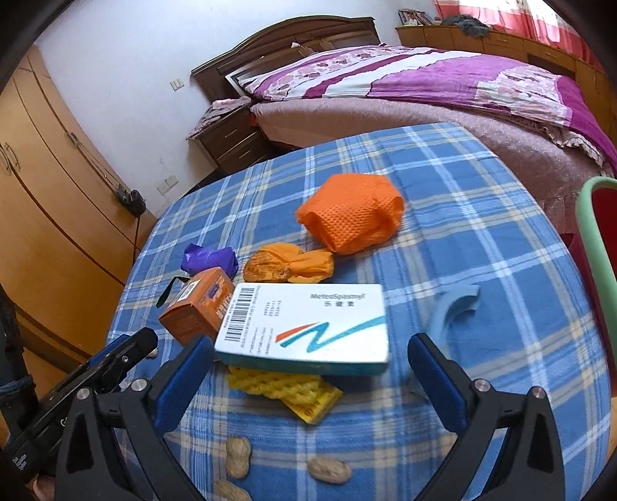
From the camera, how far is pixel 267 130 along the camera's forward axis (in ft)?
4.522

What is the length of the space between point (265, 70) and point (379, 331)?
2.098 m

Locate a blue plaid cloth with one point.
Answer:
[443, 216]

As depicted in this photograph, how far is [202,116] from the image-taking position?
56.73 inches

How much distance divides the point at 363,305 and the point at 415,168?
18.8 cm

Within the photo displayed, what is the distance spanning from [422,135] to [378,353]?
0.990ft

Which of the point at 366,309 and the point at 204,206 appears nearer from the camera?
the point at 366,309

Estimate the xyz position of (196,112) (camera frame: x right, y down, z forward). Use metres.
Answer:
(-0.883, -1.212, 1.394)

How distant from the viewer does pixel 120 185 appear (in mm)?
1110

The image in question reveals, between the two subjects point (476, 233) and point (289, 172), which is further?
point (289, 172)

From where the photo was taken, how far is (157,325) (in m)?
0.227

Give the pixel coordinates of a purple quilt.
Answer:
(481,85)

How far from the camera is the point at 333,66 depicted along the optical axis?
125.8 centimetres

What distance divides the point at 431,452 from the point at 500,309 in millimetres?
100

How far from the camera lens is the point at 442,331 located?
0.117 m

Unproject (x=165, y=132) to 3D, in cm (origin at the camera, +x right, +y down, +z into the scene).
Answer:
(-110.6, -103.7, 134.7)

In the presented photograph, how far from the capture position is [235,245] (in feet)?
0.825

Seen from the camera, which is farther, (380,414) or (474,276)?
(474,276)

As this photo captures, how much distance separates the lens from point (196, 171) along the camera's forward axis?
1.666 meters
